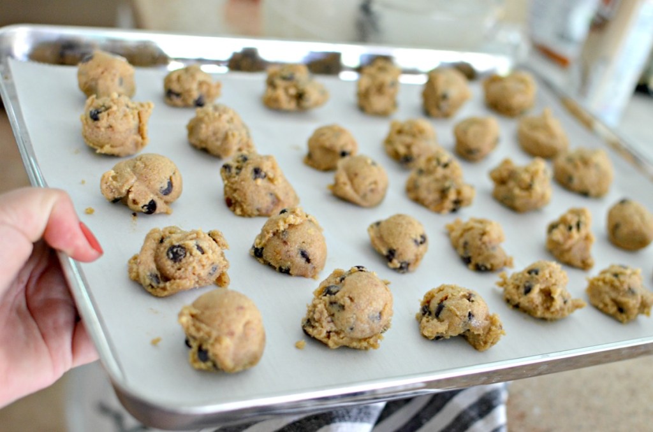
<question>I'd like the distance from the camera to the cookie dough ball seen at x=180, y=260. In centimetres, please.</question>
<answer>41.6 cm</answer>
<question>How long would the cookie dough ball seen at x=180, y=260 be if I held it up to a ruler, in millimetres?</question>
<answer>43 mm</answer>
